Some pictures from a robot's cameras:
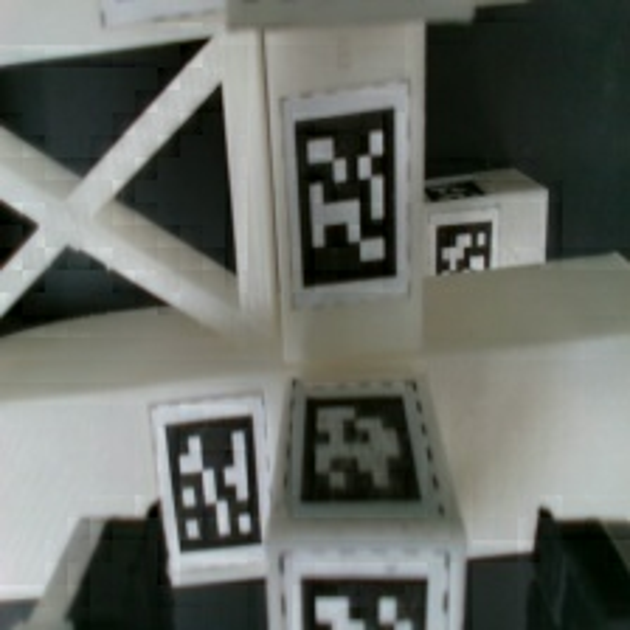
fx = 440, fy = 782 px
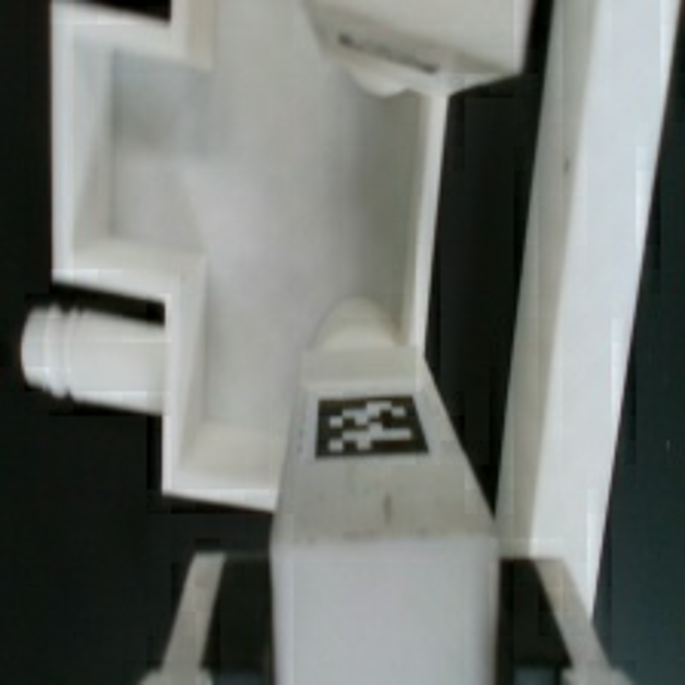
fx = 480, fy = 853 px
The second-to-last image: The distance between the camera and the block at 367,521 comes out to 74 mm.
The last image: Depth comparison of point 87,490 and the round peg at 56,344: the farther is point 87,490.
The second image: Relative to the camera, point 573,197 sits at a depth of 129 mm.
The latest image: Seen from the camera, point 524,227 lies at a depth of 157 mm.
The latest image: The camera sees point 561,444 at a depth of 136 mm.
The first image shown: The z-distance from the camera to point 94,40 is 91 mm.
